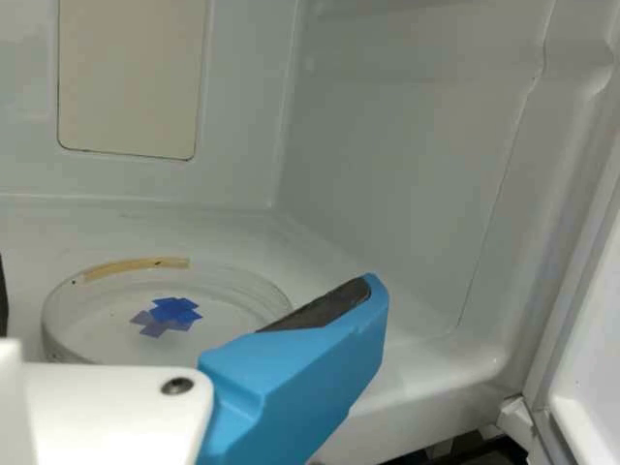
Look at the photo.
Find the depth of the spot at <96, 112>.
335 millimetres
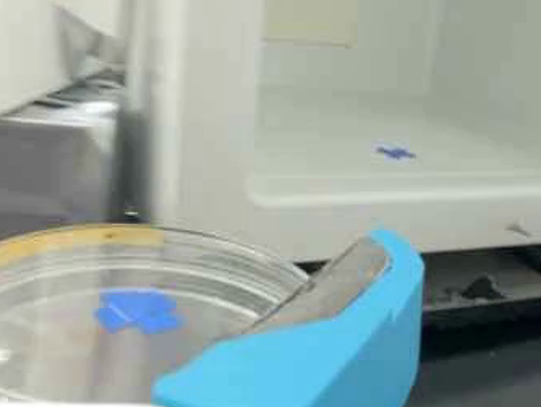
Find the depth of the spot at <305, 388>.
78 millimetres
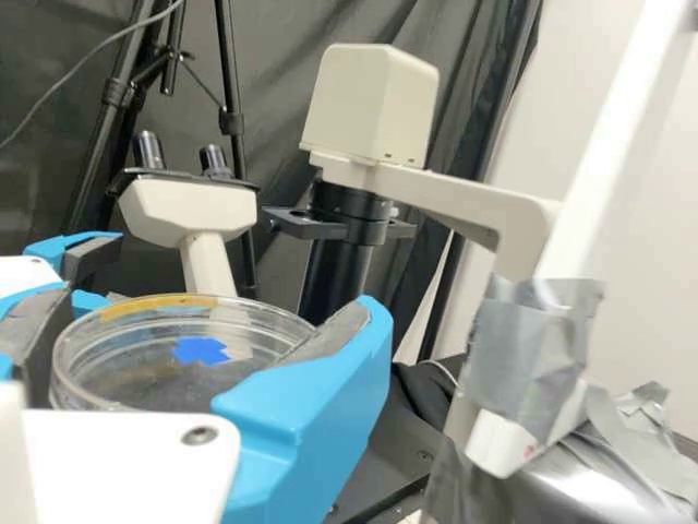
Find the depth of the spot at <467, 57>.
1125 millimetres
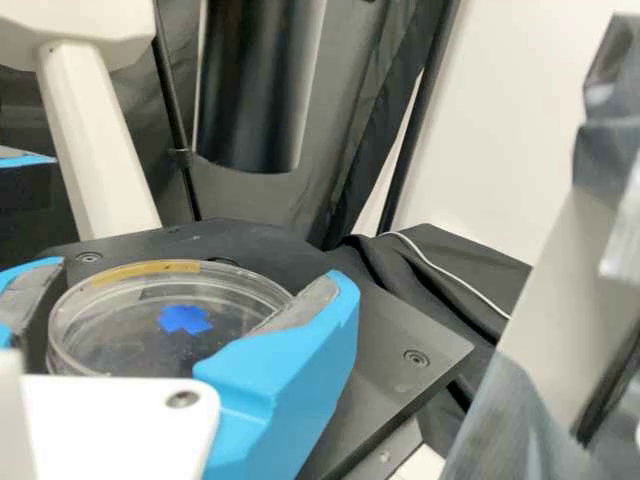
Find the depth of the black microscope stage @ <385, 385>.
193 millimetres
